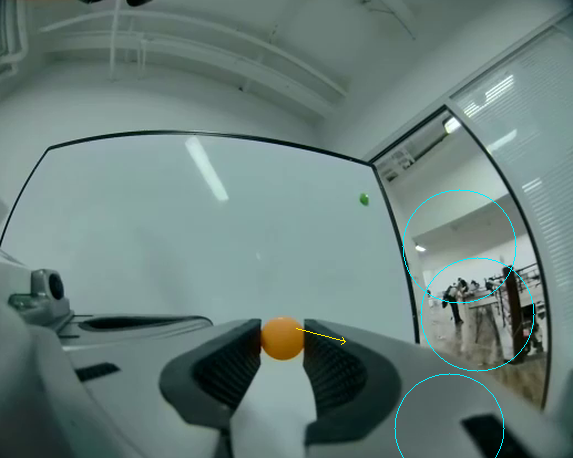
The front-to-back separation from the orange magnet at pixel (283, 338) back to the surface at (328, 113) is 1593 mm.
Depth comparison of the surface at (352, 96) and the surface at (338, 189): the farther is the surface at (352, 96).
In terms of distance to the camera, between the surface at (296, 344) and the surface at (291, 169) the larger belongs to the surface at (291, 169).
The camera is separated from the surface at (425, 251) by 2525 mm.
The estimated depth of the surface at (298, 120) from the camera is 1813 mm.
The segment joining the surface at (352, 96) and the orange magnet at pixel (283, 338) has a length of 2134 mm.
